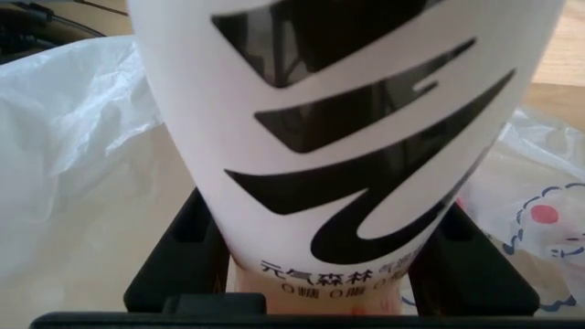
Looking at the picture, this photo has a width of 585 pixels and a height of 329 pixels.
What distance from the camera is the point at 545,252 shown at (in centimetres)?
15.4

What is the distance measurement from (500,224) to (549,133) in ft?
0.175

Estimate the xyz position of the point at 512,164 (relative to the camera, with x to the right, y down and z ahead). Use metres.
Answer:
(0.119, -0.001, 0.161)

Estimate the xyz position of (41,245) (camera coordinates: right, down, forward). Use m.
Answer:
(-0.177, 0.057, 0.210)

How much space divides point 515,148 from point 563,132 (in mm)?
22

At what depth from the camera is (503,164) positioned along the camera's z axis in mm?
163

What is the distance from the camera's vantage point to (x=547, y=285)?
0.148m

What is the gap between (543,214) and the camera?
15.6 centimetres

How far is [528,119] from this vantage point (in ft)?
0.520

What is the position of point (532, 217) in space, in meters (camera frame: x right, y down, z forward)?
(0.128, 0.027, 0.158)

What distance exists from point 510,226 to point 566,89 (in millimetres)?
258

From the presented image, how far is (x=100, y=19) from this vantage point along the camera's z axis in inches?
15.62

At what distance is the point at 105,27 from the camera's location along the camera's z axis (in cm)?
40.3

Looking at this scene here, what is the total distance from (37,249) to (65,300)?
0.163 ft

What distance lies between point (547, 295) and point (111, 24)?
51.2 centimetres

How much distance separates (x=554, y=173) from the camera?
15.3 centimetres

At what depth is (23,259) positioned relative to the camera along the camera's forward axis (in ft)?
0.673
